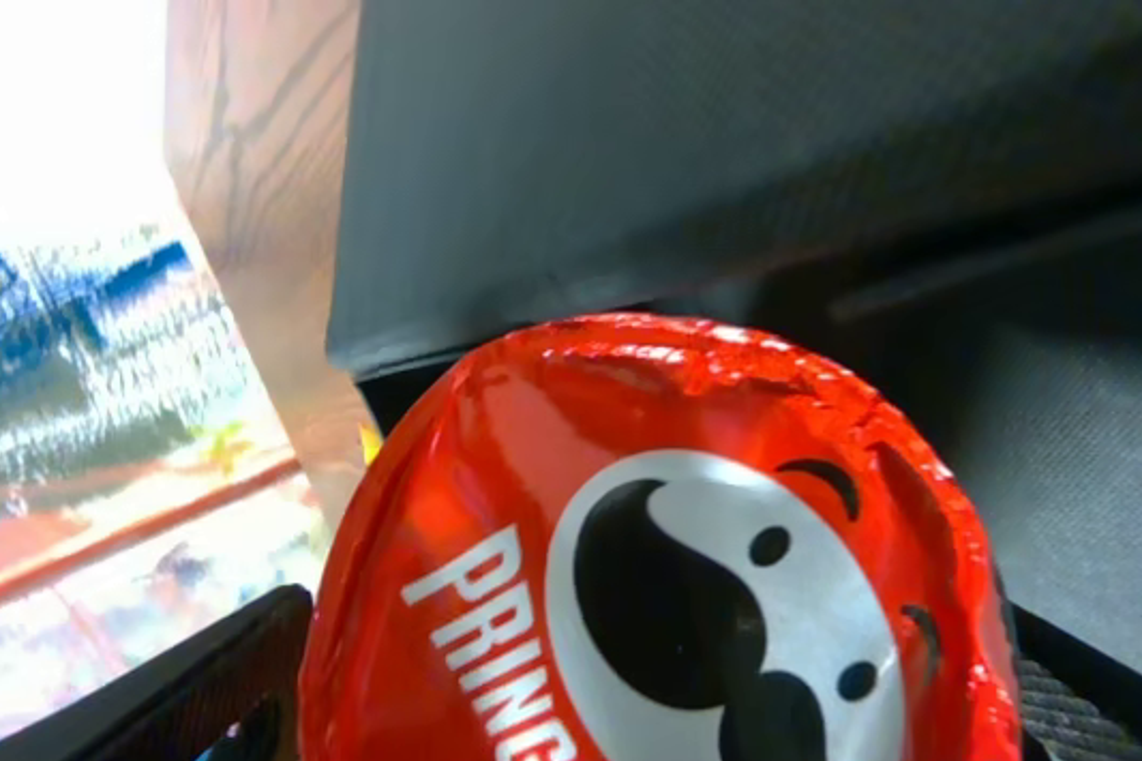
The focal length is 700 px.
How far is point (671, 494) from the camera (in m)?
0.081
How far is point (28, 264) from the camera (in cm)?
81.1
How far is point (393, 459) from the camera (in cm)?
8.6
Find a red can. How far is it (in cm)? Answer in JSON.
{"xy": [658, 575], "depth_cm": 7.9}
